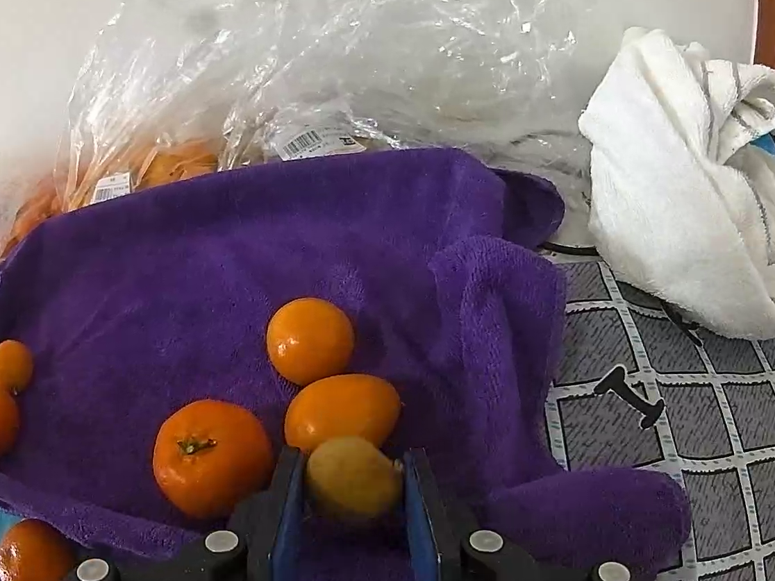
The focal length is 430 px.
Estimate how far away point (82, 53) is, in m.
0.277
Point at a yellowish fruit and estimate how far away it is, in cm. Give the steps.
Position in the image: (351, 476)
Opposite edges: (318, 445), (386, 513)
Size in pixels = √((386 − 318)² + (513 − 445)²) = 96 px
Physical size ≈ 2.5 cm
Depth = focal length × physical size ÷ size in pixels = 430 × 2.5 ÷ 96 = 11.2 cm
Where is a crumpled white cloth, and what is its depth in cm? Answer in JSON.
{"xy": [692, 192], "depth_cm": 12.5}
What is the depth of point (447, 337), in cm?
16.8
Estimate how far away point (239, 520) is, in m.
0.086
